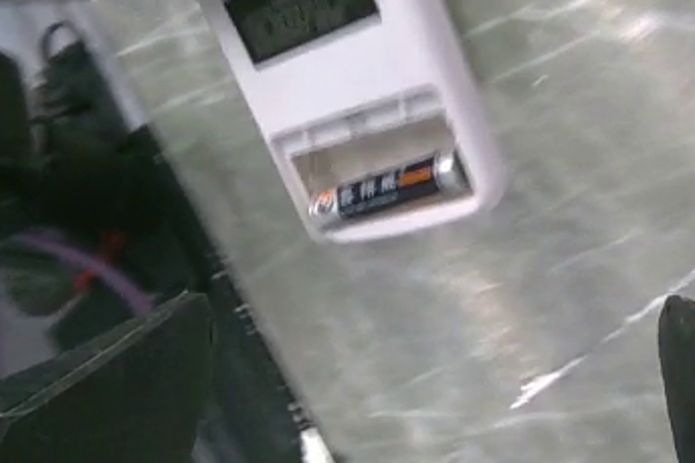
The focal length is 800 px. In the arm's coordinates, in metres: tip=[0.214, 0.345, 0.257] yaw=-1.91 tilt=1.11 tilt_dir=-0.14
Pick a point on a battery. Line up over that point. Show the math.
Battery: pixel (435, 174)
Where the gripper would land: (643, 352)
Error right in the image ≈ -0.011 m
Error up in the image ≈ 0.034 m
Image right, in the arm's axes = (cos(yaw), sin(yaw)) = (cos(-1.91), sin(-1.91)) = (-0.333, -0.943)
Image up, in the arm's axes = (-sin(yaw), cos(yaw)) = (0.943, -0.333)
Move = error right × image right + error up × image up = -0.011 × (-0.333, -0.943) + 0.034 × (0.943, -0.333) = (0.036, -0.001) m
Target = tip + move = (0.214, 0.345) + (0.036, -0.001) = (0.250, 0.344) m
Distance to move = √(0.036² + (-0.001)²) = 0.036 m
Already lined up (within 0.02 m)? 0.036 ≥ 0.02, so no
